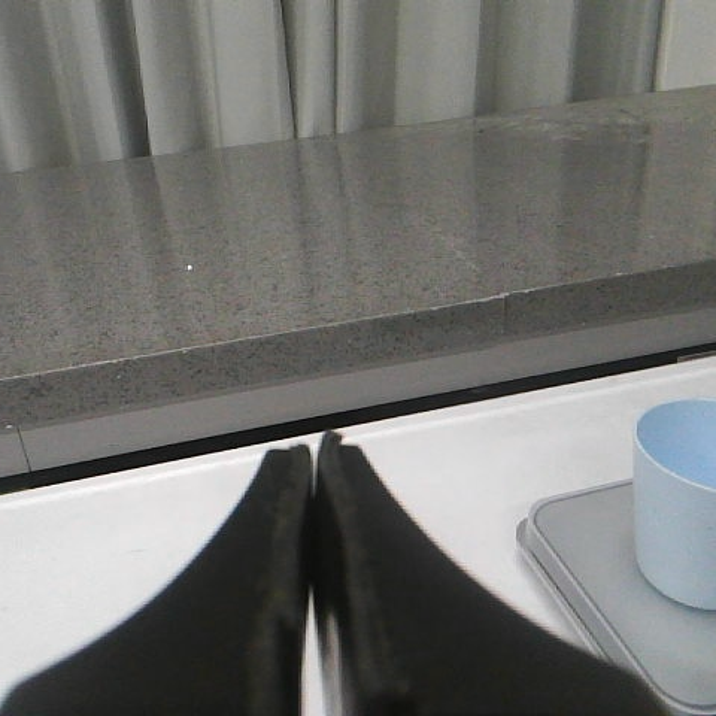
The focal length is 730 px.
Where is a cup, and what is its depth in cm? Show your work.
Position in the image: (689, 552)
Edges: (710, 400), (710, 609)
Size in pixels = 609 - 400 = 209 px
Actual size ≈ 10.1 cm
Distance = focal length * actual size / size in pixels = 730 * 10.1 / 209 = 35.3 cm
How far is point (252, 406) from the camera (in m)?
0.568
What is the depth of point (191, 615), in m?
0.071
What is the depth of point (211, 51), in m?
1.045
